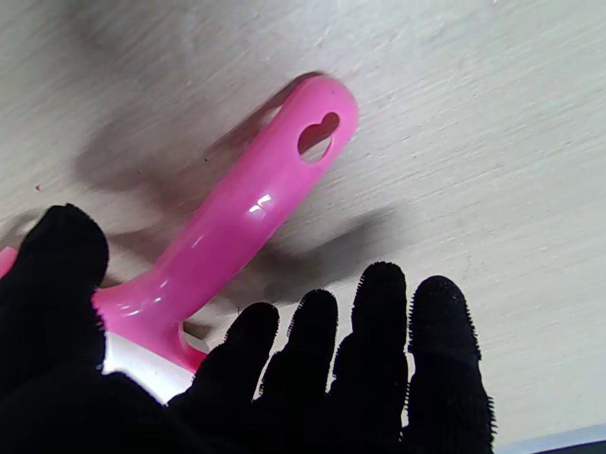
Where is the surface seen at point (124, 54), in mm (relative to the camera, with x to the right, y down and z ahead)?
(-58, -56, 106)

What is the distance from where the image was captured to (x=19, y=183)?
0.12 meters

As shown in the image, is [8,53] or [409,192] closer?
[8,53]

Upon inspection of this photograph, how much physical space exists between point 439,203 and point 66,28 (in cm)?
15.4

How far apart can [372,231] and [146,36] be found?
11.7 cm

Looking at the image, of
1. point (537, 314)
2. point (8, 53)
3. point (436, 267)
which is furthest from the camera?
point (537, 314)

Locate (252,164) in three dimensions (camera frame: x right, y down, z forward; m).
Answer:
(-0.018, -0.022, 0.120)

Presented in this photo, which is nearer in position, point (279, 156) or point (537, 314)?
point (279, 156)

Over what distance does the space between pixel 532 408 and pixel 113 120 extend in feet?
1.12

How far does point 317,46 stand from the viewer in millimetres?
116

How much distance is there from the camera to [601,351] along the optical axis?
247mm

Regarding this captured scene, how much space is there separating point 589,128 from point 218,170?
145mm

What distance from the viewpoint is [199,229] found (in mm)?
125

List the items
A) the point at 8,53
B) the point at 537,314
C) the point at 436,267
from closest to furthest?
the point at 8,53 → the point at 436,267 → the point at 537,314

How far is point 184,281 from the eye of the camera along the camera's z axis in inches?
4.88

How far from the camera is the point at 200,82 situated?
0.12 m

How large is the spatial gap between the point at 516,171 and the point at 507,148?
0.01 meters

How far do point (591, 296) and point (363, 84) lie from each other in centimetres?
18.4

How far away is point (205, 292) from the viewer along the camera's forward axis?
0.13m

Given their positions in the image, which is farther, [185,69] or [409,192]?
[409,192]

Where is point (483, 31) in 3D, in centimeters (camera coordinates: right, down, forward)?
(5.8, -6.3, 12.2)

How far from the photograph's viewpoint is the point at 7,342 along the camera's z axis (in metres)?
0.06

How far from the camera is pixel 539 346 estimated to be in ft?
0.77
